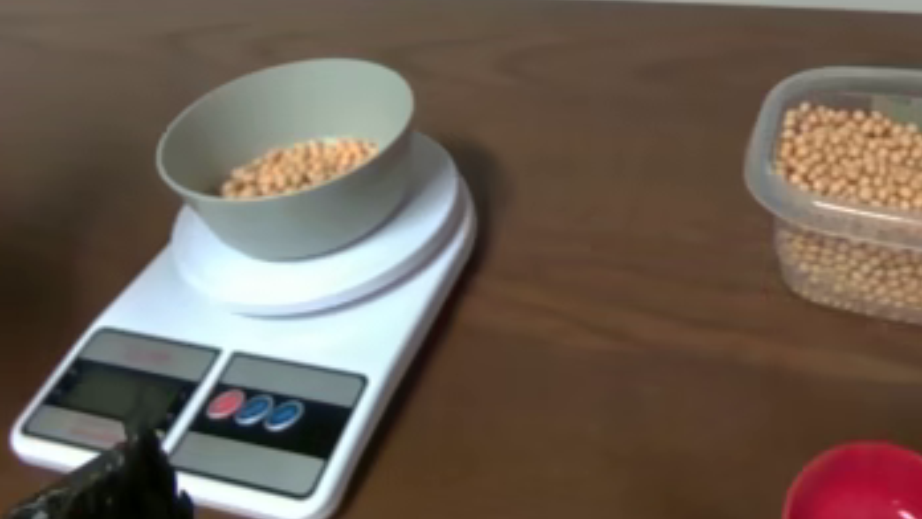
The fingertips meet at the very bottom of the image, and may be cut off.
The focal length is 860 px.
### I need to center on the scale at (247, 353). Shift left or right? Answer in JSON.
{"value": "left"}

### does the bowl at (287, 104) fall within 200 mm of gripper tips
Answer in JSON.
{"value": false}

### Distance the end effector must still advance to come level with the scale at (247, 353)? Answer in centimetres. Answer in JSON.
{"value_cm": 23.4}

